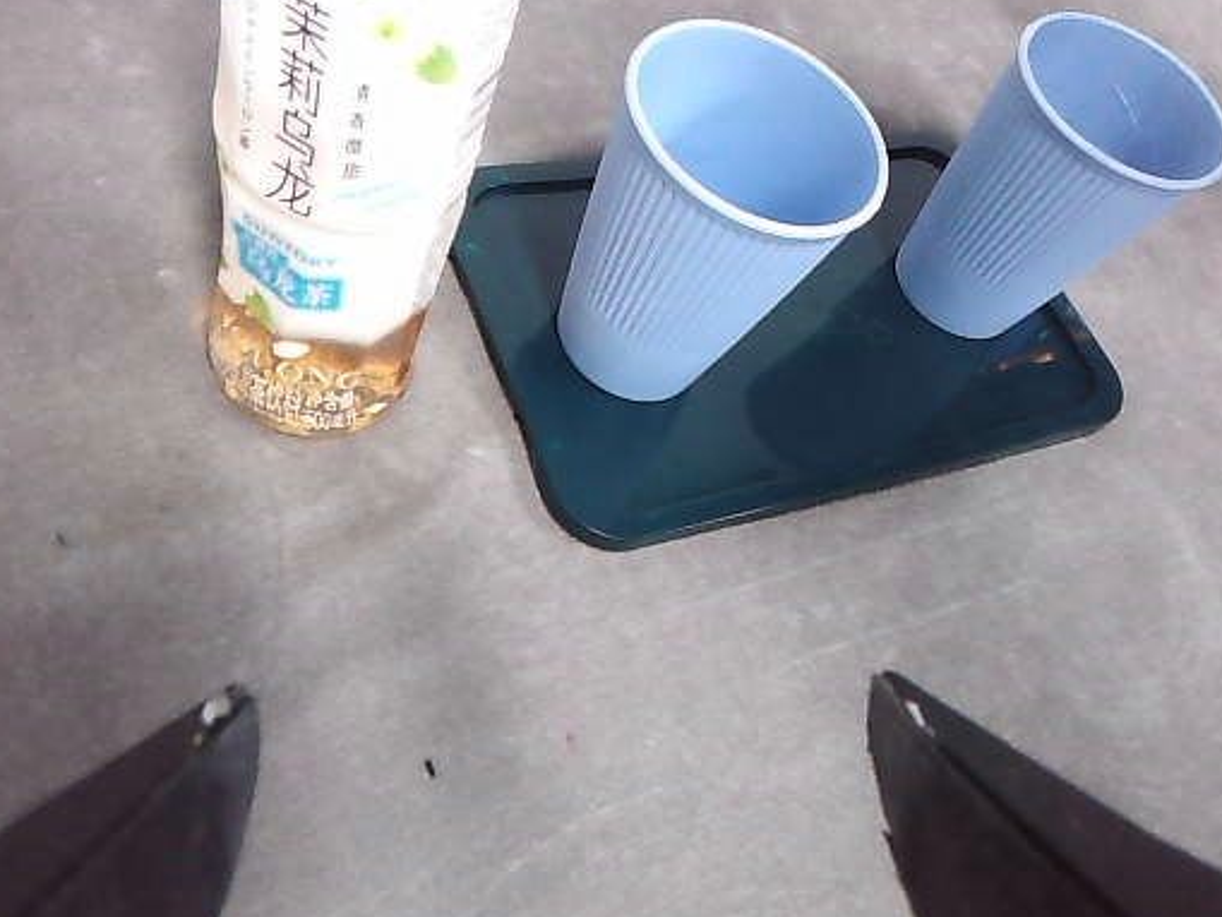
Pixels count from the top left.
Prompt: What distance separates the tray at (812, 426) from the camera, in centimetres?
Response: 40.6 cm

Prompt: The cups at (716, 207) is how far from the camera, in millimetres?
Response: 294 mm

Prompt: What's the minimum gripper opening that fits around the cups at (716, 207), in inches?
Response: 2.9 in

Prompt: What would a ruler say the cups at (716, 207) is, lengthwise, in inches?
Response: 4.7 in

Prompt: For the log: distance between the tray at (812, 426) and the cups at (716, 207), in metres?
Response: 0.135 m

